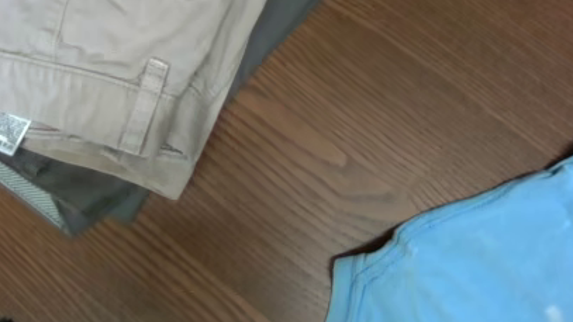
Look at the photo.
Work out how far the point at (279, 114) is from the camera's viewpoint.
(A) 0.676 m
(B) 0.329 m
B

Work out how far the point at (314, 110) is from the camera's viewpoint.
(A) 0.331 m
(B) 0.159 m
A

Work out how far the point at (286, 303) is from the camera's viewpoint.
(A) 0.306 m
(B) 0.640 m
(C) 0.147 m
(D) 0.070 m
A

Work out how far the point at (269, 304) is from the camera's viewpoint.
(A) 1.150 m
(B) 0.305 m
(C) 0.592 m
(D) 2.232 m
B

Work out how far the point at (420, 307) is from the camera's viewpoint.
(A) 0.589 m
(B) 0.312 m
B

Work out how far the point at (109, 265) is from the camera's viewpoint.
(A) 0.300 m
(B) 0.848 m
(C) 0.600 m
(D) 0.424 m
A

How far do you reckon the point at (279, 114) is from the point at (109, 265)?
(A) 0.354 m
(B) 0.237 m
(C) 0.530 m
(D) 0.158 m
D

